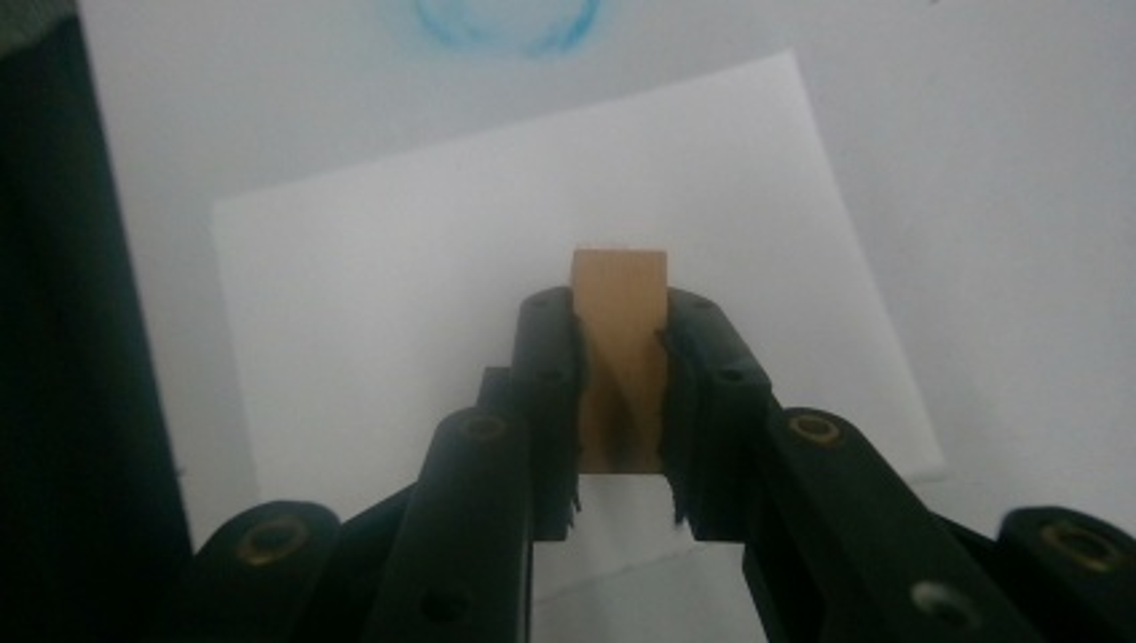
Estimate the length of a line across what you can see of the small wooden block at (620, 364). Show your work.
Actual size ≈ 3.7 cm
Edges: (620, 250), (620, 472)
Size in the image = 472 - 250 = 222 px
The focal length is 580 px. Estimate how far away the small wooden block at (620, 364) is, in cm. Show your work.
Depth = focal length × actual size / size in the image = 580 × 3.7 / 222 = 9.7 cm
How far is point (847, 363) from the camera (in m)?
0.131
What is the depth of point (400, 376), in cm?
12.9
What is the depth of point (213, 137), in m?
0.140
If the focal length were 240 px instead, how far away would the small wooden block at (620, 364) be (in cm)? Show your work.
Depth = focal length × actual size / size in the image = 240 × 3.7 / 222 = 4.0 cm
